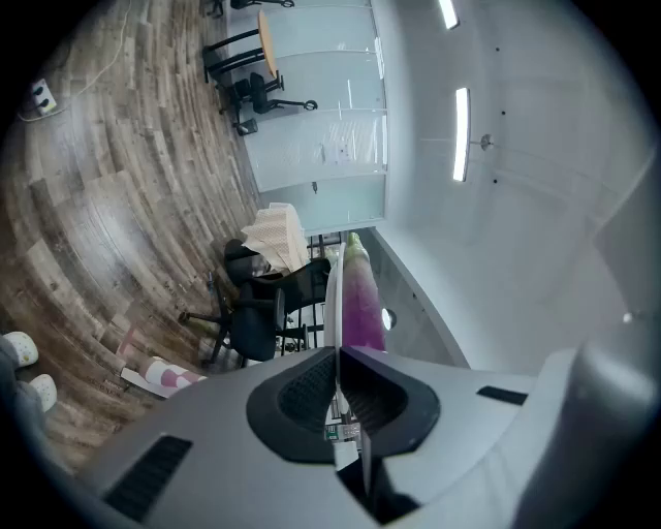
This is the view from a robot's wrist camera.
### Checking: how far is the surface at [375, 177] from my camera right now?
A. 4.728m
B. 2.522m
B. 2.522m

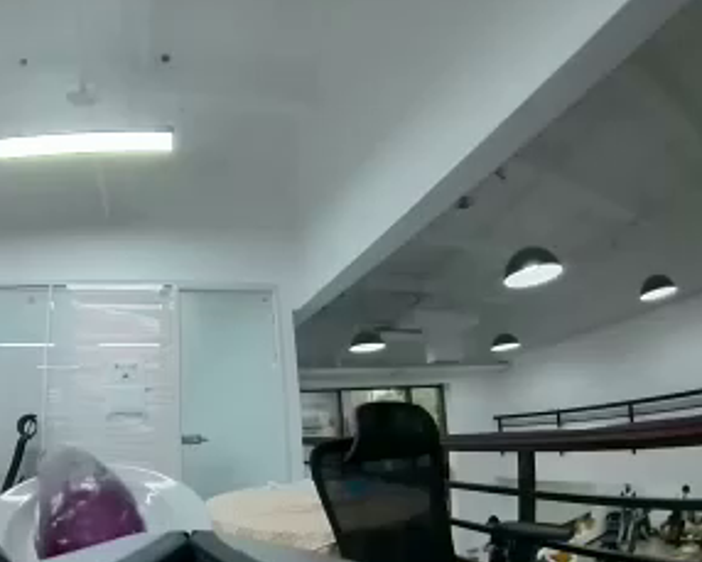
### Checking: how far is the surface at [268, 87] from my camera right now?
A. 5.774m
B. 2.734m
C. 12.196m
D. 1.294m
B. 2.734m

